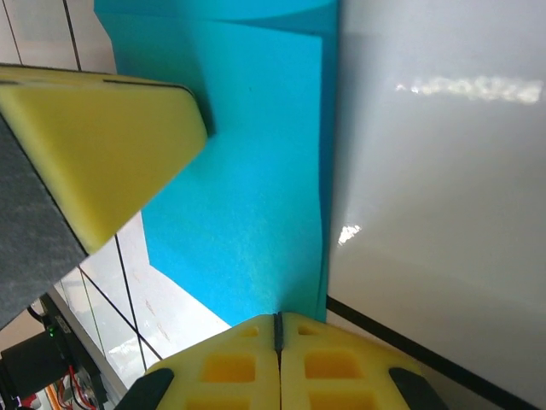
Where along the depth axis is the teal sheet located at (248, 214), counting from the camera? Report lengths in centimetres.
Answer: 8.9 cm
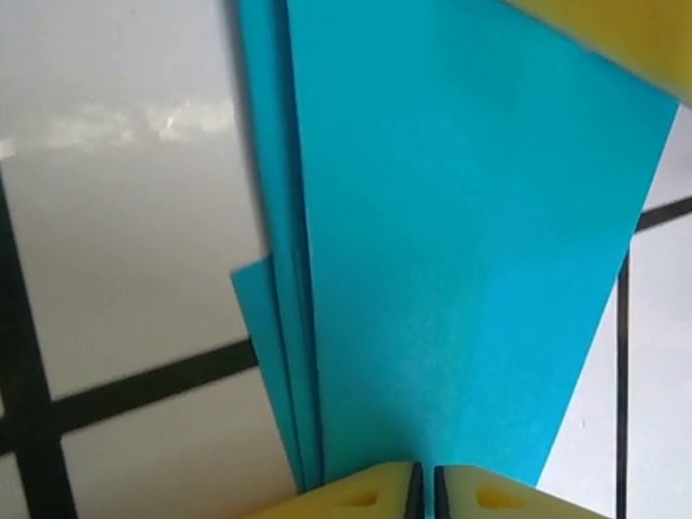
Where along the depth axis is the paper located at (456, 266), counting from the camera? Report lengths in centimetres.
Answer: 9.5 cm
